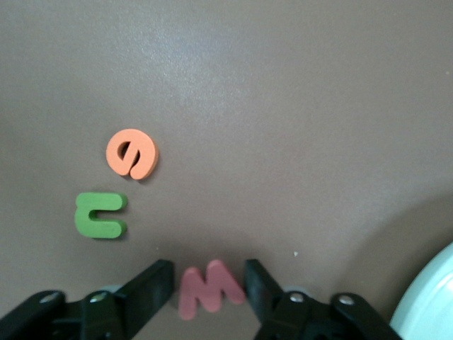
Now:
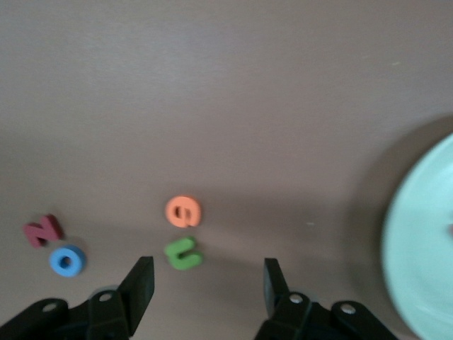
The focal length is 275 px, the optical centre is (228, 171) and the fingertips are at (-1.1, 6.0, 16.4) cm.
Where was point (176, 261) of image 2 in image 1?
[85, 220]
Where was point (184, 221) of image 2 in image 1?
[126, 166]
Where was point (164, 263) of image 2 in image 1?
[65, 216]
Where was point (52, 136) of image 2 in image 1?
out of view
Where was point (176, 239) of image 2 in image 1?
[102, 188]
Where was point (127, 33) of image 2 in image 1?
out of view
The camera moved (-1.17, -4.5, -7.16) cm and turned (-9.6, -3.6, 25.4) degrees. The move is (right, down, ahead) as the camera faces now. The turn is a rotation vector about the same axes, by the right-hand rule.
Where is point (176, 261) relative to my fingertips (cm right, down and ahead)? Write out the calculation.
In image 1: (85, 220)
Lens distortion: small
With the camera's turn undone = (85, 220) rotated by (9.6, 3.6, -25.4) degrees = (133, 224)
Shift in x = 133 - 176 = -43 px
Pixels from centre = 133 - 228 = -95 px
Depth = (focal length * move right - pixels from centre * move ahead) / shift = (275 * (-1.17) - (-95) * (-7.16)) / (-43) = (-321.75 - 680.2) / (-43) = -1001.95 / (-43) = 23.3 cm
Right of the camera = (x - centre x) * depth / focal length = (176 - 228) * 23.3 / 275 = -4.4 cm
Down from the camera = (y - centre y) * depth / focal length = (261 - 171) * 23.3 / 275 = 7.6 cm
Offset = (right, down, depth) - fingertips = (-4.4, 7.6, 23.3) - (-1.1, 6.0, 16.4) = (-3.3, 1.6, 6.9) cm
If I closed now, would that point be between the fingertips? no
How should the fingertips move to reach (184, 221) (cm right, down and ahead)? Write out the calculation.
In image 1: (126, 166)
Lens distortion: small
With the camera's turn undone = (126, 166) rotated by (9.6, 3.6, -25.4) degrees = (142, 162)
Shift in y = 162 - 221 = -59 px
Pixels from centre = 162 - 171 = -9 px
Depth = (focal length * move down - pixels from centre * move ahead) / shift = (275 * (-4.5) - (-9) * (-7.16)) / (-59) = (-1237.5 - 64.44) / (-59) = -1301.94 / (-59) = 22.1 cm
Right of the camera = (x - centre x) * depth / focal length = (184 - 228) * 22.1 / 275 = -3.5 cm
Down from the camera = (y - centre y) * depth / focal length = (221 - 171) * 22.1 / 275 = 4.0 cm
Offset = (right, down, depth) - fingertips = (-3.5, 4.0, 22.1) - (-1.1, 6.0, 16.4) = (-2.4, -2.0, 5.7) cm
If I closed now, would that point be between the fingertips? no
